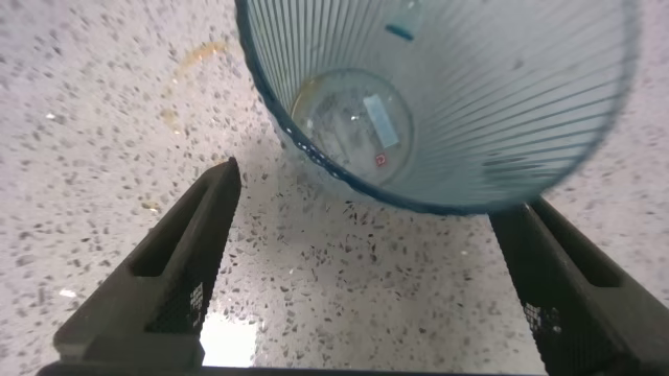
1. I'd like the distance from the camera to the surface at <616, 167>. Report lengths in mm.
Approximately 193 millimeters.
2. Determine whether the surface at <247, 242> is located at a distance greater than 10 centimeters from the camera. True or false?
True.
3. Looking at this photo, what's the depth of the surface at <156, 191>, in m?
Approximately 0.159 meters.
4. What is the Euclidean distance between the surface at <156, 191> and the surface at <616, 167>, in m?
Approximately 0.249 meters.
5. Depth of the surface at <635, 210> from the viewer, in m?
Approximately 0.192 meters.
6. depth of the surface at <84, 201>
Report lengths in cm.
Approximately 15.4 centimeters.
